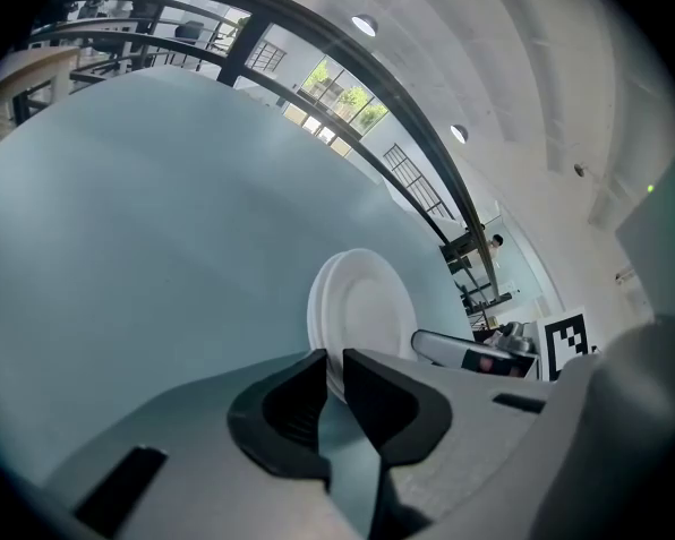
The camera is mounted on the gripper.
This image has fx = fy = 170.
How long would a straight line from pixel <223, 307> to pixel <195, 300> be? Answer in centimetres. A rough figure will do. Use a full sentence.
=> The Euclidean distance from pixel <223, 307> to pixel <195, 300> measures 2cm.
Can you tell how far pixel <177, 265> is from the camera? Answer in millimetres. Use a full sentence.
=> Pixel <177, 265> sits 83mm from the camera.
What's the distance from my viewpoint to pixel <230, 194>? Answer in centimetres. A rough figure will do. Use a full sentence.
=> From where the picture was taken, pixel <230, 194> is about 13cm away.
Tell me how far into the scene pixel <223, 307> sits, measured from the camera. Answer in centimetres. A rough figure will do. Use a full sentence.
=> Pixel <223, 307> lies at roughly 10cm from the camera.
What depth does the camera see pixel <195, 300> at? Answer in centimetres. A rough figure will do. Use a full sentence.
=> Pixel <195, 300> has a depth from the camera of 8cm.
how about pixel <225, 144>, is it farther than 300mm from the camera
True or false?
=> false
